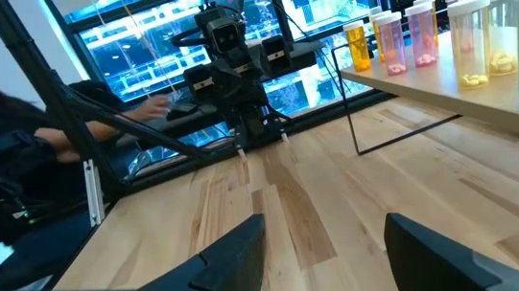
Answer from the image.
### quick check: the bottle near (465, 52) left or right of the tool tip
right

### How far should the end effector advance along its axis to be level with the bottle near (465, 52) in centimeters? No need to be exact.
15 centimetres

### In the wrist camera, up or down from the end effector centerline, how far is the bottle near (465, 52) in centimeters? No need to be exact.
up: 6 centimetres

